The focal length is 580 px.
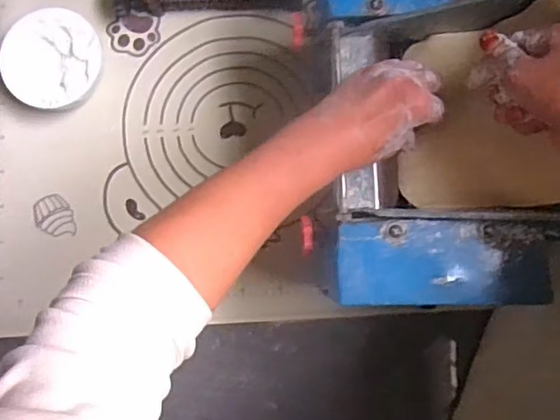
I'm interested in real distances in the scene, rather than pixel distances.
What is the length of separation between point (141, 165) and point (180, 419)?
320mm

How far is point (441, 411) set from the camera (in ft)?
2.424

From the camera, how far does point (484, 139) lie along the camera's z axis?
1.627 ft

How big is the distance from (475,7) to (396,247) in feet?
0.719

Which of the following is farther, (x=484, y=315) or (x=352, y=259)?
(x=484, y=315)

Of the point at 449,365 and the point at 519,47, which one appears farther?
the point at 449,365

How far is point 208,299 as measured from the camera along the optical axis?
341 mm

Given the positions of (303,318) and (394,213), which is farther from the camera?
(303,318)

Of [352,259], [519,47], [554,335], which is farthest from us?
[554,335]

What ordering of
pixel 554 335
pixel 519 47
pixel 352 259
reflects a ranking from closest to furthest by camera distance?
pixel 519 47
pixel 352 259
pixel 554 335

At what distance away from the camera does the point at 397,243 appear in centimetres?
49.0

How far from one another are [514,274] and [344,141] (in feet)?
0.618

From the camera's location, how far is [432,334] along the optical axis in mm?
748

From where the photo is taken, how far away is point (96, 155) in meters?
0.745

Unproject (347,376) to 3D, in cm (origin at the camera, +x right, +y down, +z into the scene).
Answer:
(8.4, 20.9, 75.4)

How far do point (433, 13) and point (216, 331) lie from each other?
453 mm

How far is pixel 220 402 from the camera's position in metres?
0.737

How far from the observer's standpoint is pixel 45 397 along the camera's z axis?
25.1 centimetres

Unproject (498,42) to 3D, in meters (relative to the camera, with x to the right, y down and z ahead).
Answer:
(0.166, -0.127, 0.437)

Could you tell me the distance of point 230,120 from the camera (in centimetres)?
74.7

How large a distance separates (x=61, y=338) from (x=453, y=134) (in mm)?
367

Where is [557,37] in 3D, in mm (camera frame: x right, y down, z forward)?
(191, -119, 397)

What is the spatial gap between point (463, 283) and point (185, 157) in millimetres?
400
